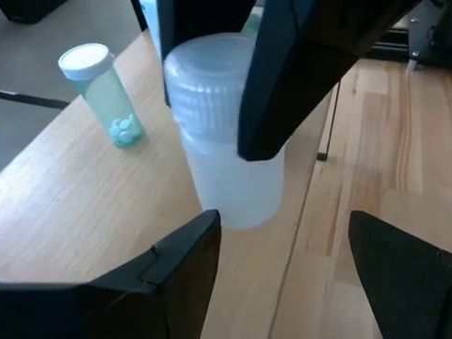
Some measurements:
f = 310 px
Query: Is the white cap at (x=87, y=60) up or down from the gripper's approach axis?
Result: up
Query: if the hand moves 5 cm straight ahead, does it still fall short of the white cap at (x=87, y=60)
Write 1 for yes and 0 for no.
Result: 1
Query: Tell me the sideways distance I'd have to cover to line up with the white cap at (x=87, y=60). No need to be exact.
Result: 11 cm left
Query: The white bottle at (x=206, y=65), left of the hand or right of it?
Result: left
